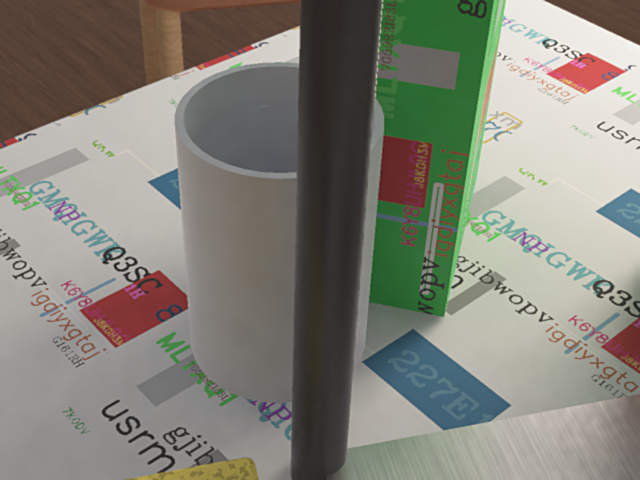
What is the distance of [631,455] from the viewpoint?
359mm

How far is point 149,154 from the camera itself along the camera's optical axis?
1.666ft

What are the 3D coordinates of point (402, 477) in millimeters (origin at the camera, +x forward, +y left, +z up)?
(348, -29, -83)

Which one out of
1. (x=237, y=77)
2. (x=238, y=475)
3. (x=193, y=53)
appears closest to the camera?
(x=238, y=475)

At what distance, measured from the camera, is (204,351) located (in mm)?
387

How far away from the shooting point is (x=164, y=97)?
549 millimetres

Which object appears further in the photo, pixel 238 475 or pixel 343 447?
pixel 343 447

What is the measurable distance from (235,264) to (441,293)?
108 millimetres

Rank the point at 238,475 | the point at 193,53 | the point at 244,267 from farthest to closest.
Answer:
1. the point at 193,53
2. the point at 244,267
3. the point at 238,475

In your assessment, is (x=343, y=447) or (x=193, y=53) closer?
(x=343, y=447)

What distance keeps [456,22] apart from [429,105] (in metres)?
0.035

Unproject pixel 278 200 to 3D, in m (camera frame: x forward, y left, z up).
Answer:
(0.322, 0.013, 0.013)

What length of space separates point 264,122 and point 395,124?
0.168 ft

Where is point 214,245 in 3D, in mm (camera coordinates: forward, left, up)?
(344, 36, -2)

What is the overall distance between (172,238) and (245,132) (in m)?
0.093

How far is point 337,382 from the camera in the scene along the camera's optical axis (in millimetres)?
317

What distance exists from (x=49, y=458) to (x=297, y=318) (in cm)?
12.2

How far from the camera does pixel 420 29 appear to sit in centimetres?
34.3

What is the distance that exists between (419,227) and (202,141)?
0.304 feet

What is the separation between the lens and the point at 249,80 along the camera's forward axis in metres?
0.370

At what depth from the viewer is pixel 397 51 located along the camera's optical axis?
13.79 inches

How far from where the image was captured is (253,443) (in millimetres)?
371
